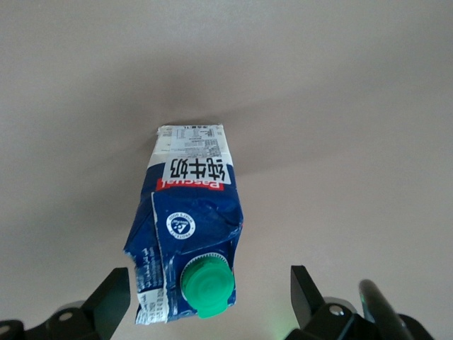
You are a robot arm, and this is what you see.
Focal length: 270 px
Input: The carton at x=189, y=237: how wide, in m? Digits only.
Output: 0.066
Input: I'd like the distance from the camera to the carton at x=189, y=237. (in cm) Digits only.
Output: 16.1
